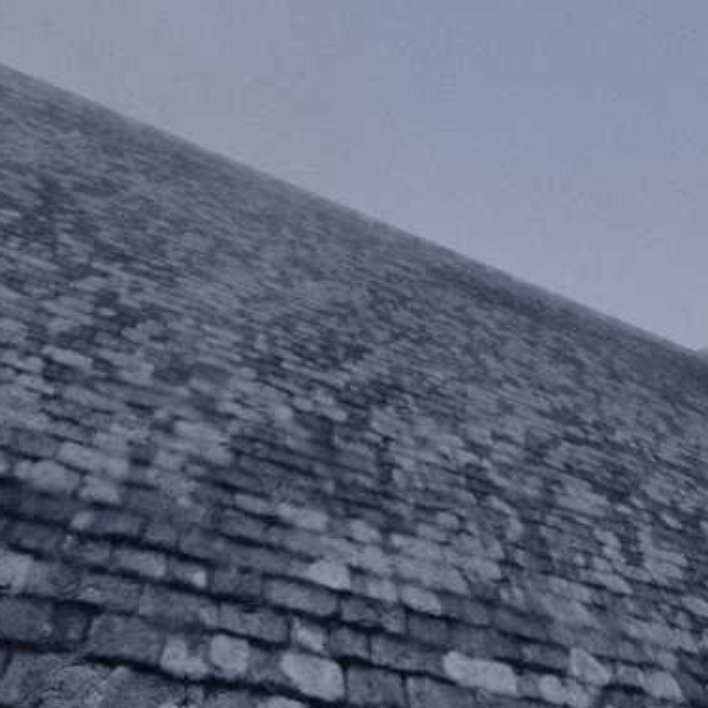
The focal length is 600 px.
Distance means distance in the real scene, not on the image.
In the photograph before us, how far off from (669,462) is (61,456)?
7052mm

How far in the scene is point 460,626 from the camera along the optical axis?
13.3ft

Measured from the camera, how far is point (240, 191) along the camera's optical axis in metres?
9.10

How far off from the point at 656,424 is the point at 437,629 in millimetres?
5808

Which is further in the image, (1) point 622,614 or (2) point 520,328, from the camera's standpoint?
(2) point 520,328

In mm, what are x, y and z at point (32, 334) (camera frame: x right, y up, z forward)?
(-2438, 144, 4406)

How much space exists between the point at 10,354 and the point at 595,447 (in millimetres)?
6120

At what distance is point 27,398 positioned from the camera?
3.89m

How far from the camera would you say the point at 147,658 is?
2908 mm

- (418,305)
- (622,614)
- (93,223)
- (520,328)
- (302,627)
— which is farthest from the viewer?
(520,328)

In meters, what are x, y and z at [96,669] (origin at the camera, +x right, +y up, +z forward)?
(-1.26, -1.55, 2.75)

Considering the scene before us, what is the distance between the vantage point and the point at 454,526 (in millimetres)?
4858

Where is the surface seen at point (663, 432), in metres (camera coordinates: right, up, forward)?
(4.12, -1.08, 8.39)

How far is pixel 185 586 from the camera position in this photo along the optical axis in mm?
3328

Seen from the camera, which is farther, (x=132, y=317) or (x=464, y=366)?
(x=464, y=366)

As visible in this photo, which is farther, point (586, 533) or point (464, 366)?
point (464, 366)

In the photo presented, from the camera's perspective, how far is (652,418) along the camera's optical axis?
8.59 m

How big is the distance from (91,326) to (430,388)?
345 centimetres

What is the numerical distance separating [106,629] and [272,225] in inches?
254

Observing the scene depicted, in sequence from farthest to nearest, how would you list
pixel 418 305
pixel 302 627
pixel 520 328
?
pixel 520 328
pixel 418 305
pixel 302 627

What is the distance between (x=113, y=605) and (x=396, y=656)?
5.68 feet

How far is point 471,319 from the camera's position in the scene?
8.74m

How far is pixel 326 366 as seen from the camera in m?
5.91
